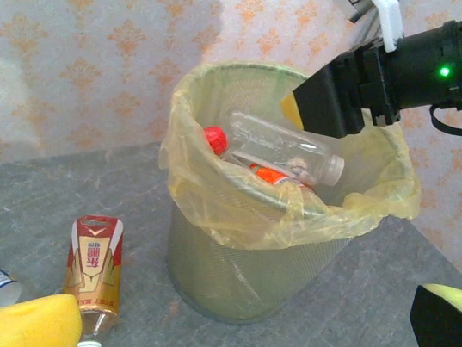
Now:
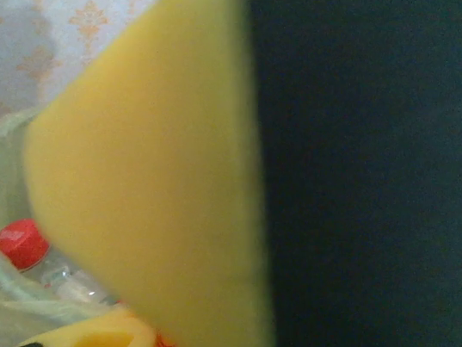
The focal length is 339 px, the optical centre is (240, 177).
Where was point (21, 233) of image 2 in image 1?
[215, 133]
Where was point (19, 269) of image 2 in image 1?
[214, 151]
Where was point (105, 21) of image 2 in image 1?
[261, 9]
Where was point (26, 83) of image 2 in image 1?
[195, 53]
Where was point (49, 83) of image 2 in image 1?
[210, 55]
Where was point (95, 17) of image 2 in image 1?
[254, 5]
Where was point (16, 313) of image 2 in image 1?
[216, 172]
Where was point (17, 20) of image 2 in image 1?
[202, 3]
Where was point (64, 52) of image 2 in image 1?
[226, 31]
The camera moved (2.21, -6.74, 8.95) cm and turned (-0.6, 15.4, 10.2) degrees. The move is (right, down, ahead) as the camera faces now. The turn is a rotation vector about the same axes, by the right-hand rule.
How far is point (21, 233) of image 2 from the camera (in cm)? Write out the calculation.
In image 1: (215, 133)
Lens distortion: small
Without the rotation = (215, 133) rotated by (0.6, -15.4, -10.2) degrees = (111, 140)
Disparity in y = 140 - 233 = -93 px
Pixels from centre = 140 - 177 = -37 px
Depth = (focal length * move down - pixels from centre * move ahead) / disparity = (339 * (-6.74) - (-37) * 8.95) / (-93) = (-2284.86 - (-331.15)) / (-93) = -1953.71 / (-93) = 21.0 cm
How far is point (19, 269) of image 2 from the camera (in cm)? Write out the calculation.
In image 1: (214, 151)
Lens distortion: small
Without the rotation = (214, 151) rotated by (0.6, -15.4, -10.2) degrees = (114, 160)
Disparity in y = 160 - 269 = -109 px
Pixels from centre = 160 - 177 = -17 px
Depth = (focal length * move down - pixels from centre * move ahead) / disparity = (339 * (-6.74) - (-17) * 8.95) / (-109) = (-2284.86 - (-152.15)) / (-109) = -2132.71 / (-109) = 19.6 cm
